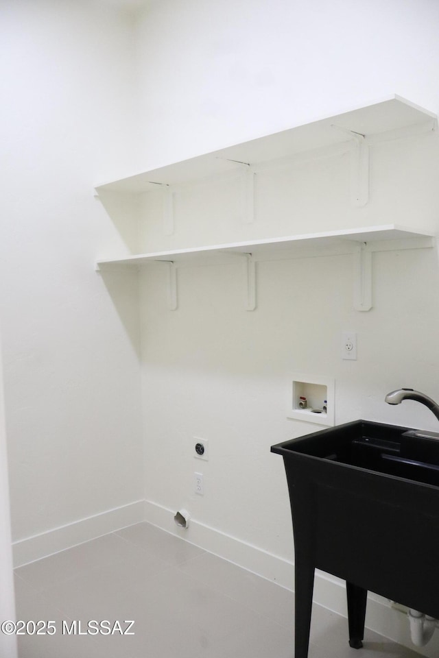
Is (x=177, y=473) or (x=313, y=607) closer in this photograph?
(x=313, y=607)

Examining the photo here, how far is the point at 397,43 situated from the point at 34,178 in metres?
1.72

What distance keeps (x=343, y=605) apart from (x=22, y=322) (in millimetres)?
1899

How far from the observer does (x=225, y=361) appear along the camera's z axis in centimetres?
260

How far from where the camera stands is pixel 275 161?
232cm

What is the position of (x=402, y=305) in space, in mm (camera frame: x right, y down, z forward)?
(663, -86, 1940)

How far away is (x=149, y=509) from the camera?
121 inches

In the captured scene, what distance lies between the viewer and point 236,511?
8.45 ft

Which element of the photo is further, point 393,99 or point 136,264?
point 136,264

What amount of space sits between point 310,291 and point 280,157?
23.4 inches

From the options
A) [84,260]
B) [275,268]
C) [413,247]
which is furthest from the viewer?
[84,260]

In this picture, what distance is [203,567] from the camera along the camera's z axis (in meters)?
2.54

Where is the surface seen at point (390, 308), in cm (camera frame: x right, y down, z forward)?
(63, -7, 197)

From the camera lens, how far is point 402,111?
1730 millimetres

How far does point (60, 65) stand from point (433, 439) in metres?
2.45

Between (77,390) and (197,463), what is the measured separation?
0.74 meters

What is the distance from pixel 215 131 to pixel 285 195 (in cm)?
58

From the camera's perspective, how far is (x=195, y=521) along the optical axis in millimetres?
2779

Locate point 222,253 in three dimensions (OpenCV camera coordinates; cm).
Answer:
(1, -34, 244)

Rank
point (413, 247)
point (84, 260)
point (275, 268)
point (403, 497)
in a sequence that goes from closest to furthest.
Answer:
1. point (403, 497)
2. point (413, 247)
3. point (275, 268)
4. point (84, 260)

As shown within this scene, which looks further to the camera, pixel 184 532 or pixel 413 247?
pixel 184 532

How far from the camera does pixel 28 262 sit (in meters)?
2.61

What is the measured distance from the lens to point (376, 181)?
78.3 inches
